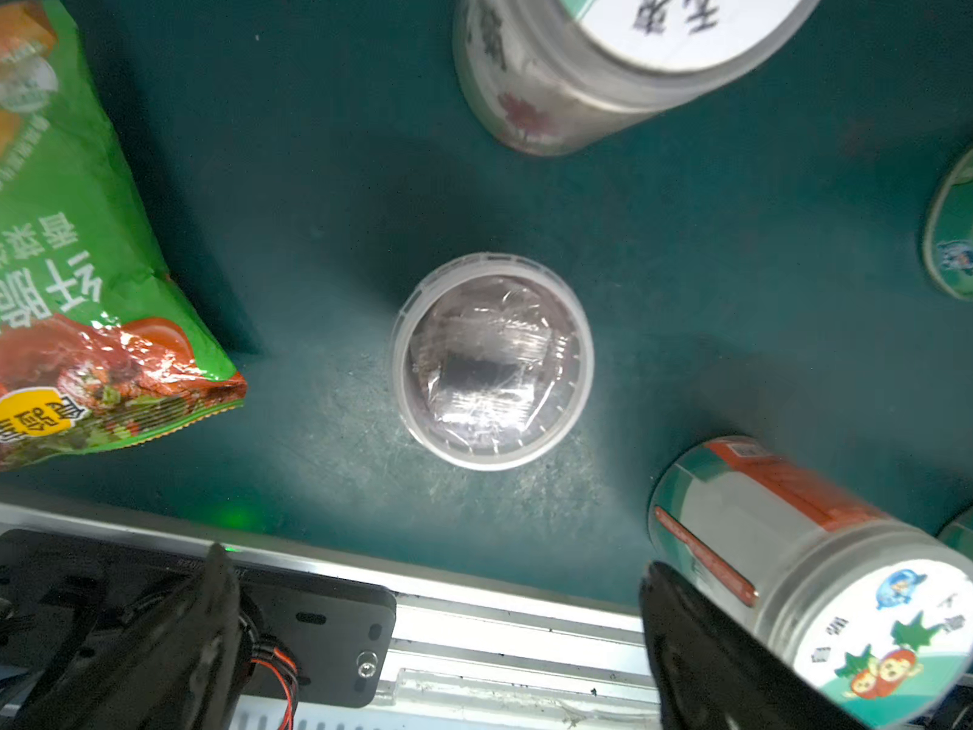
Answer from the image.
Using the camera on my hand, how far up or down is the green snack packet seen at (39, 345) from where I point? up 26 millimetres
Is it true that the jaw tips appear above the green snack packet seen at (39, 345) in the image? no
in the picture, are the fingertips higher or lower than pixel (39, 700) higher
